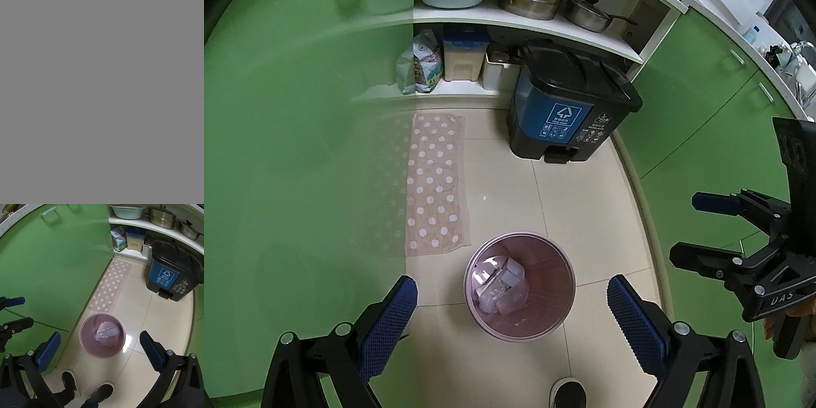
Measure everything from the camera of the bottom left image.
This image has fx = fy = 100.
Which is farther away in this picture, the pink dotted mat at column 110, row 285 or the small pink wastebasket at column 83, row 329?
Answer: That would be the pink dotted mat.
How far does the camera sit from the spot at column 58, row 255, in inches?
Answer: Maybe 13.0 in.
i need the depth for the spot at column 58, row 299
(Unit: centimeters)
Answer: It's roughly 44.3 cm from the lens.
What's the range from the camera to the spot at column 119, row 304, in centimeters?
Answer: It's 75.2 cm away.
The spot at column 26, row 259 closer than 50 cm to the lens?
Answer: Yes.
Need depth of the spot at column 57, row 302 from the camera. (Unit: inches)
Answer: 17.4 in, roughly.
